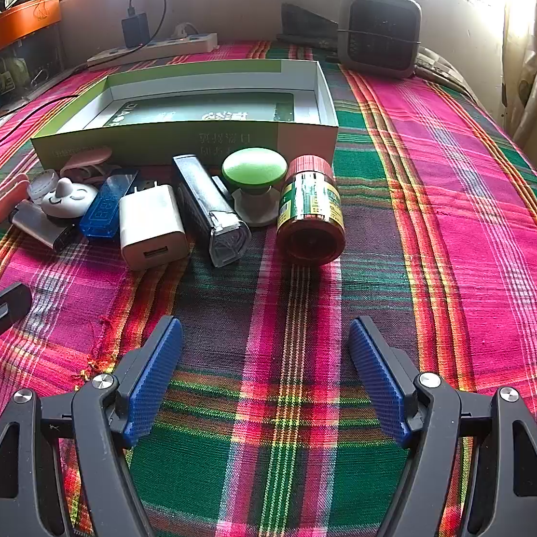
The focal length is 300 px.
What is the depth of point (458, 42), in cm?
40.5
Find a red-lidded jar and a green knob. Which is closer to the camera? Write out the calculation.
Red-lidded jar: pixel (311, 216), depth ≈ 12.4 cm
Green knob: pixel (253, 173), depth ≈ 14.5 cm
Compare the depths: 12.4 < 14.5
Closer to the camera: red-lidded jar
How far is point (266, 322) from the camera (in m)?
0.126
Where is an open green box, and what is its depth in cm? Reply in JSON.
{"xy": [188, 139], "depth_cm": 18.2}
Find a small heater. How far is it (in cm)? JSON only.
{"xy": [381, 33], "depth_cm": 30.4}
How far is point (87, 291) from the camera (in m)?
0.134
